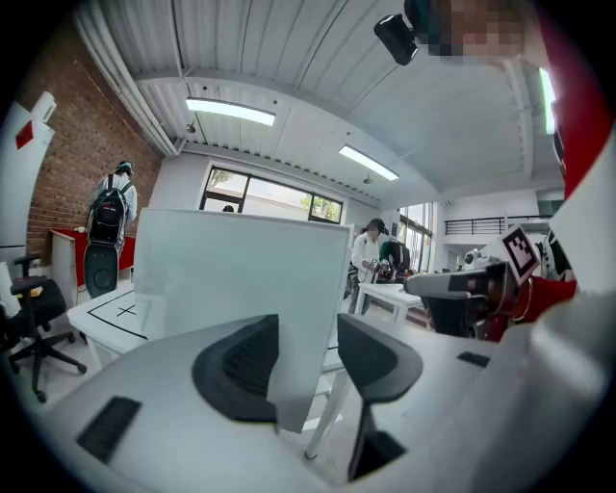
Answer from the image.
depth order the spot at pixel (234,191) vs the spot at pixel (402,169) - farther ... The spot at pixel (234,191)
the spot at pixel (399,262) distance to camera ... 3.93 meters
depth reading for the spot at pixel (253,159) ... 2.75 meters
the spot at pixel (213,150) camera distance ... 2.40 meters
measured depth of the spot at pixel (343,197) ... 3.79 meters
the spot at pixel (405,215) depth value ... 4.45 meters
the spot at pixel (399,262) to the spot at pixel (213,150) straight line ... 5.56 meters
